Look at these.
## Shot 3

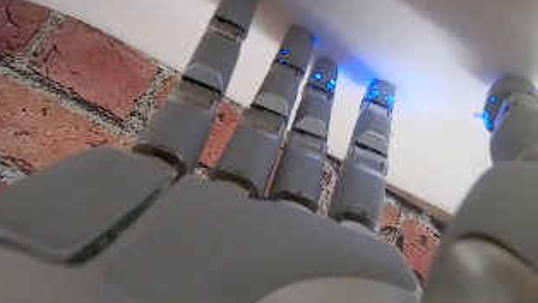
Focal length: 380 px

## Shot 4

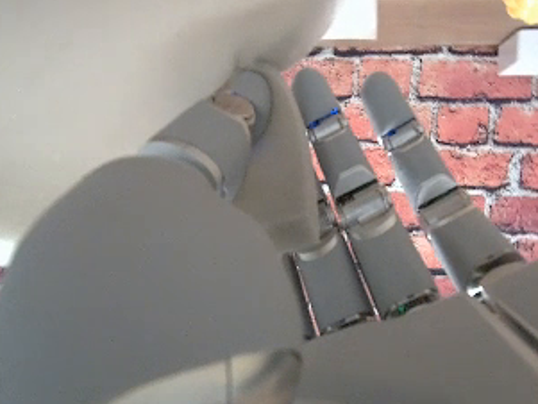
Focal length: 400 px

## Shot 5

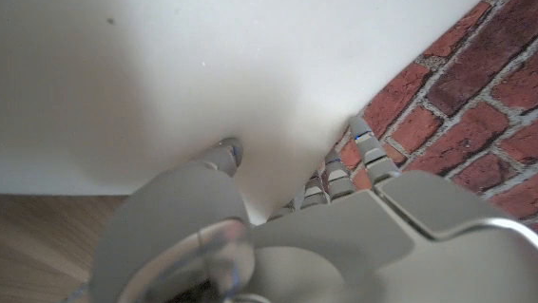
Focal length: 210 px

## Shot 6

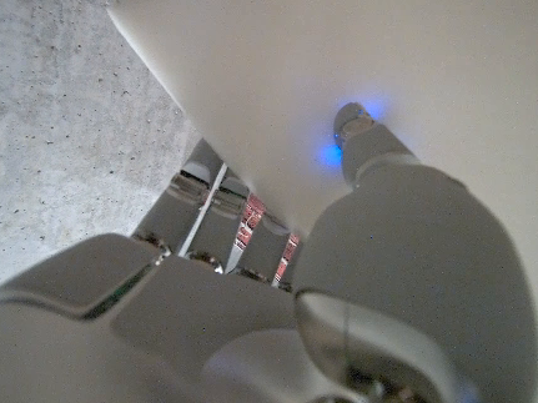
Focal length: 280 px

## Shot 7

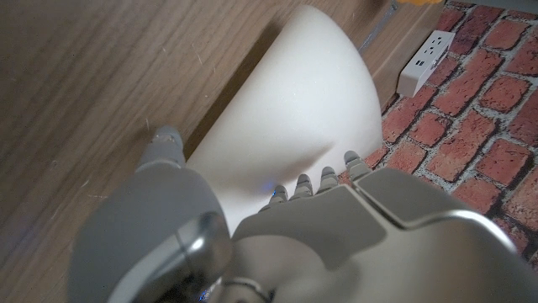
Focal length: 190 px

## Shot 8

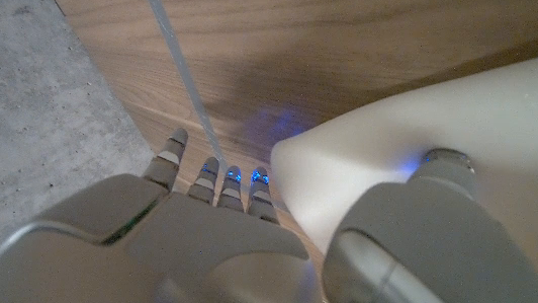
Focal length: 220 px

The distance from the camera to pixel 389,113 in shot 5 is 435 mm.
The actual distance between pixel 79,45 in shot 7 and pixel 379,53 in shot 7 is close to 426 mm.
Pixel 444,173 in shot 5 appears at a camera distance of 416 mm.
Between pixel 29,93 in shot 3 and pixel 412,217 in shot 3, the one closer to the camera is pixel 29,93 in shot 3.
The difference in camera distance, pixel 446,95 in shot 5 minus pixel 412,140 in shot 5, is -68 mm.
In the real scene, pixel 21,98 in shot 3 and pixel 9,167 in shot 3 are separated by 51 mm, point to point.
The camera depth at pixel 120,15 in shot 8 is 204 mm.
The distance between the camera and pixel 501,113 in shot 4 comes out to 658 mm.
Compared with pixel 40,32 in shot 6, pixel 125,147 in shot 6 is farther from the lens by 238 mm.
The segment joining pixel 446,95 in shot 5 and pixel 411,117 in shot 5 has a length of 65 mm.
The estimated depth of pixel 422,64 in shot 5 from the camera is 364 mm.
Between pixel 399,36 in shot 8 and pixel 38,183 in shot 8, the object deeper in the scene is pixel 38,183 in shot 8.
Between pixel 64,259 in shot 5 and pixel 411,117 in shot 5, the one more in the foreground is pixel 64,259 in shot 5.
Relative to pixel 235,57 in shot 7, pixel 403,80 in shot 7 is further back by 305 mm.
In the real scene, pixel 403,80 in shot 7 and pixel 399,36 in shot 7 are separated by 140 mm, point to point.
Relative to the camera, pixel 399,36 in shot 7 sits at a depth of 373 mm.
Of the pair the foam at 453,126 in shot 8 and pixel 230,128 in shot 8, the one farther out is pixel 230,128 in shot 8.
